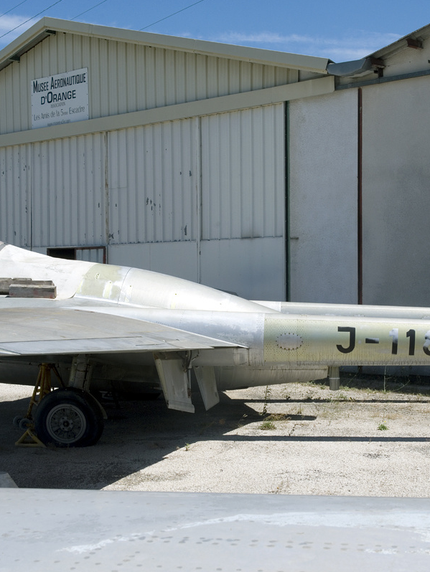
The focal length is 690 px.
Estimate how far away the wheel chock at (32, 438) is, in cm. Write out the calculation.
Edges: (15, 444), (44, 444)
Physical span ~ 33.6 cm
Span in the image = 44 - 15 = 29 px
Depth = focal length * physical span / span in the image = 690 * 33.6 / 29 = 799.4 cm
